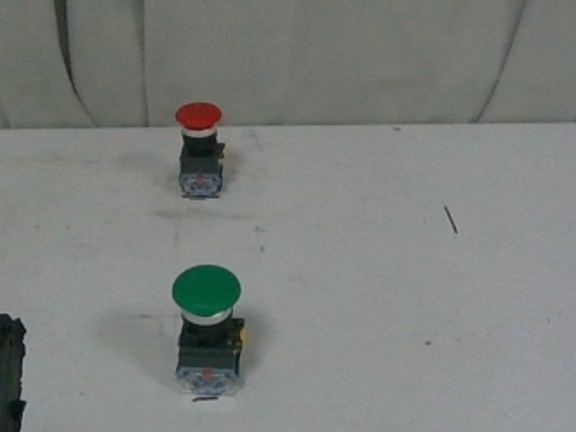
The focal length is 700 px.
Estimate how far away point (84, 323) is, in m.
0.470
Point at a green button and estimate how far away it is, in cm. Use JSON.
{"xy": [207, 288], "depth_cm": 38.5}
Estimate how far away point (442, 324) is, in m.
0.464
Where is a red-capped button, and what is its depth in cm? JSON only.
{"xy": [195, 117], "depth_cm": 56.4}
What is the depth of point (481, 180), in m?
0.615
